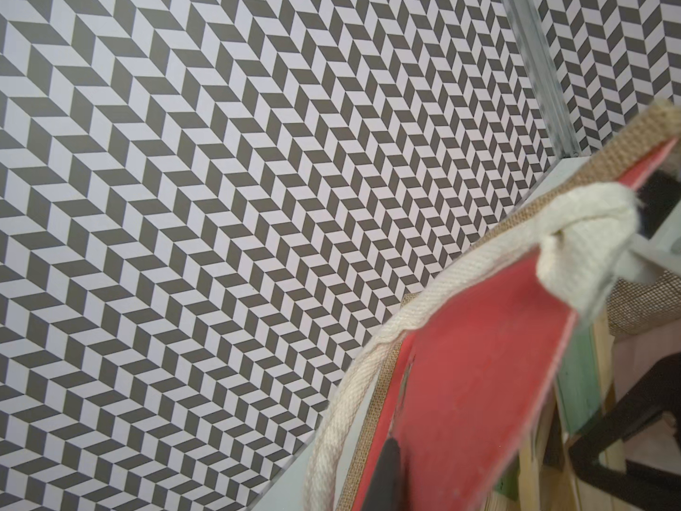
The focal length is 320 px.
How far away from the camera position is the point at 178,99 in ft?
1.296

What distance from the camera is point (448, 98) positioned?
0.510 metres

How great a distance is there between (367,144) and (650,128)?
42.2cm

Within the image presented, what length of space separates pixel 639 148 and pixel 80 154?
0.463 meters

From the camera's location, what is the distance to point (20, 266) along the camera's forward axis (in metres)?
0.375

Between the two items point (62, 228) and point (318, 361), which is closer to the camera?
point (62, 228)

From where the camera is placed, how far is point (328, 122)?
454 mm

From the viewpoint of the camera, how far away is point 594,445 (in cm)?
15.4

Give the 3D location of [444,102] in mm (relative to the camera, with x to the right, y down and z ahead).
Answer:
(174, -232, 509)

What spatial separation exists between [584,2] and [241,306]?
66.2cm

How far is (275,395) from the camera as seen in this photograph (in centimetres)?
49.3

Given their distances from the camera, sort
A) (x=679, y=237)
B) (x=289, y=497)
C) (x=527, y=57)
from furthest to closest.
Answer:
(x=527, y=57)
(x=289, y=497)
(x=679, y=237)

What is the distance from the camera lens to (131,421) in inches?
17.01

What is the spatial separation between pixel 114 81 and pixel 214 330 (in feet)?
0.928

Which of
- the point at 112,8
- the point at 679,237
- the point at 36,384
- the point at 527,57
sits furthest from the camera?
the point at 527,57

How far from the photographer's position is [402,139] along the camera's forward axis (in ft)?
1.626

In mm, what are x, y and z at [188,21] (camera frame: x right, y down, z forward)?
(-162, -239, 386)

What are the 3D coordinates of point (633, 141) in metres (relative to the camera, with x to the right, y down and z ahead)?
(0.082, -0.030, 0.079)

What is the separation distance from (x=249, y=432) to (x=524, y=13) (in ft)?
2.536

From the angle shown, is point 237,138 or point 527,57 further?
point 527,57

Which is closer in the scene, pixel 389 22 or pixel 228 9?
pixel 228 9

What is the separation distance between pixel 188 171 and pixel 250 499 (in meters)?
0.464

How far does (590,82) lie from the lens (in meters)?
0.512
